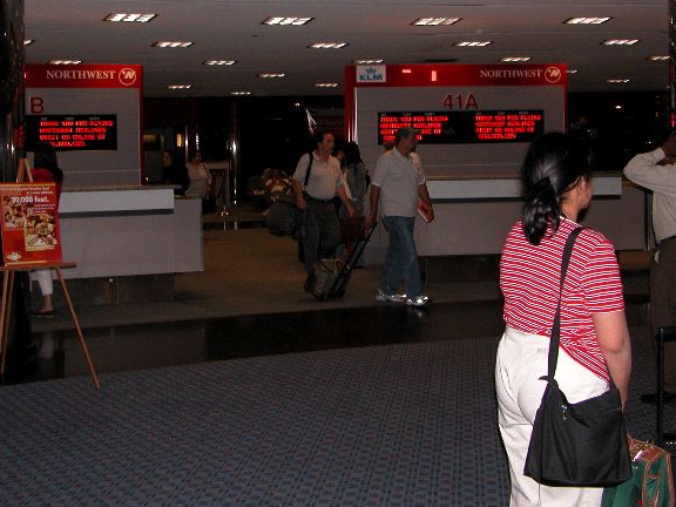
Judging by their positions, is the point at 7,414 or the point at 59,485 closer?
the point at 59,485

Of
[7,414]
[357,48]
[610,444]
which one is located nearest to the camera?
[610,444]

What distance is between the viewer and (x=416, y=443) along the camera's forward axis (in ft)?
16.9

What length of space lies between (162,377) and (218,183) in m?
18.5

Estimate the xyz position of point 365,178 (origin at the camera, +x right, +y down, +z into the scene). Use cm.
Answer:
(34, -93, 1319)

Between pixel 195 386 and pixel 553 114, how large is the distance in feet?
34.6

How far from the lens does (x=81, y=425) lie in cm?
561

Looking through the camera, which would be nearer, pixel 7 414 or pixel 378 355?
pixel 7 414

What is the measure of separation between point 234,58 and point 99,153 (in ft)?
7.93

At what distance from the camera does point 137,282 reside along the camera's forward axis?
10348 mm

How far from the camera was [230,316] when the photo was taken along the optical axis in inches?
367

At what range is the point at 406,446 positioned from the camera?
201 inches

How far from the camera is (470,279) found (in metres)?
11.7

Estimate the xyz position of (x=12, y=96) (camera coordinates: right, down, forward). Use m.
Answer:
(-2.18, -1.05, 7.08)

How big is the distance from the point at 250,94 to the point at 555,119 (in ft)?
32.8

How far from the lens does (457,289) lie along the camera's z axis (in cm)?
1099

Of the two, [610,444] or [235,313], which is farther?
[235,313]

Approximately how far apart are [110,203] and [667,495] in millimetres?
7697

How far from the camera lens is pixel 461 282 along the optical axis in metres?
11.6

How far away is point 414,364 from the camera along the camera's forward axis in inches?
279

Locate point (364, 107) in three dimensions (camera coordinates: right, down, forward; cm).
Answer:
(37, -204, 1478)

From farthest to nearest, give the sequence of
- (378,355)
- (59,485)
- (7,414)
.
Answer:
1. (378,355)
2. (7,414)
3. (59,485)

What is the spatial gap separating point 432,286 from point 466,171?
4.67 m
